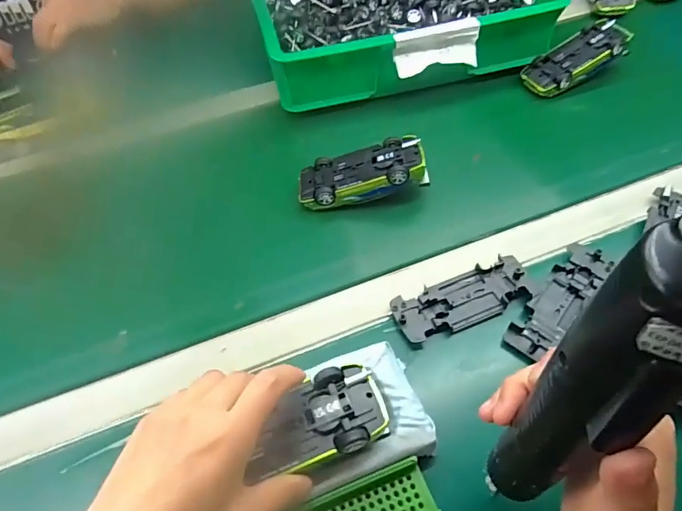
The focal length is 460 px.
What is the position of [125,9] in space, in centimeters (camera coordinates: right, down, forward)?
(-31.0, -35.3, 66.2)

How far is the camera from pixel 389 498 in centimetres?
30.3

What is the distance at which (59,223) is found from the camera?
0.470 metres

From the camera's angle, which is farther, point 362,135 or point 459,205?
point 362,135

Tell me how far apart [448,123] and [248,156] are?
24.1 centimetres

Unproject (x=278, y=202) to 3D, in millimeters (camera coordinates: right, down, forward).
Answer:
(-72, -61, 535)

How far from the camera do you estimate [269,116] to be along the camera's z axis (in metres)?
0.564

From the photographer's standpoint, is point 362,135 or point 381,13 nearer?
point 362,135

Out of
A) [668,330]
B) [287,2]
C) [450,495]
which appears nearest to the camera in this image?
[668,330]

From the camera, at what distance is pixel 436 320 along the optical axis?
0.383 meters

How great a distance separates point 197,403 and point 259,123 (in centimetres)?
39.1

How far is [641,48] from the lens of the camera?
0.689 metres

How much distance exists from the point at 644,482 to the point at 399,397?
7.00 inches

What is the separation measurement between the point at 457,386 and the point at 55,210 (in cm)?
42.3

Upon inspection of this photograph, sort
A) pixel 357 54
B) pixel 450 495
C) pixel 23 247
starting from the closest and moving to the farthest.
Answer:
pixel 450 495 < pixel 23 247 < pixel 357 54

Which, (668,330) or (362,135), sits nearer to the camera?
(668,330)

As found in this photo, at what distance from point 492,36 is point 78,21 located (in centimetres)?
53.9

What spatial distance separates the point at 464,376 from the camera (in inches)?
14.04

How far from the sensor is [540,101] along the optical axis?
0.568 metres

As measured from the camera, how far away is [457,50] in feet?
1.781

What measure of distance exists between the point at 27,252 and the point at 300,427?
349 millimetres

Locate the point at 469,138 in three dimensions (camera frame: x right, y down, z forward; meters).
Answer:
(0.149, -0.136, 0.535)

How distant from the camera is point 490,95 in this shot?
1.871ft
